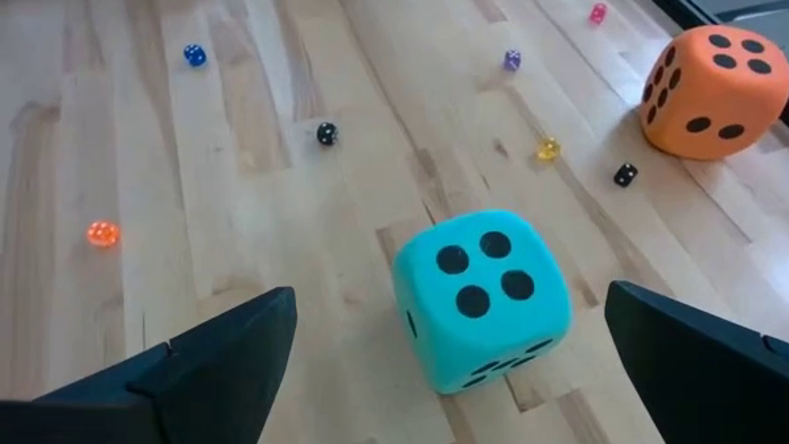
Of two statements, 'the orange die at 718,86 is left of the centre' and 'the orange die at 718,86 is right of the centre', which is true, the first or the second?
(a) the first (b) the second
(b) the second
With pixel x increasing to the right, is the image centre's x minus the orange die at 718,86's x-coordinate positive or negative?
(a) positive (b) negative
(b) negative
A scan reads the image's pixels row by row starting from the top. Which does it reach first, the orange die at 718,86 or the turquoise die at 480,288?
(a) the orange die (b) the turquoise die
(a) the orange die
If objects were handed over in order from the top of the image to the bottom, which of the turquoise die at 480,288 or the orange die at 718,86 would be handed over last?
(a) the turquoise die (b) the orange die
(a) the turquoise die
